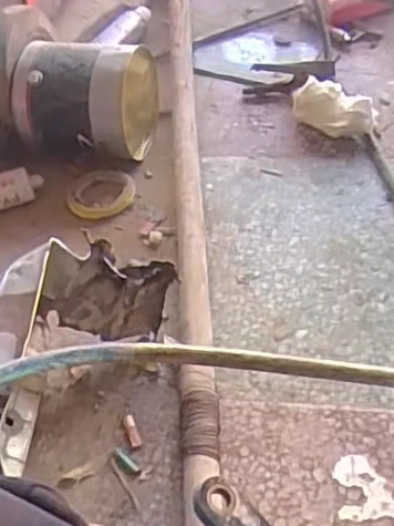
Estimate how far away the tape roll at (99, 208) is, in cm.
91.7
